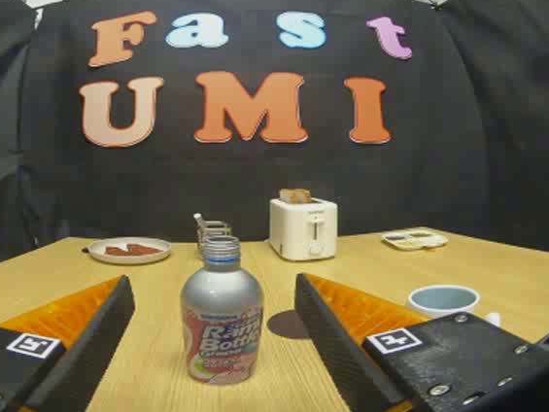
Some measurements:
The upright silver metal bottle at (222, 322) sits 8.6 in from the camera.
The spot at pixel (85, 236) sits 30.2 in from the camera.
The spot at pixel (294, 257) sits 25.1 in from the camera.
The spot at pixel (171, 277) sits 21.2 in from the camera.
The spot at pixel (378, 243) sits 30.6 in from the camera.
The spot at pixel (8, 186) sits 26.2 in from the camera.
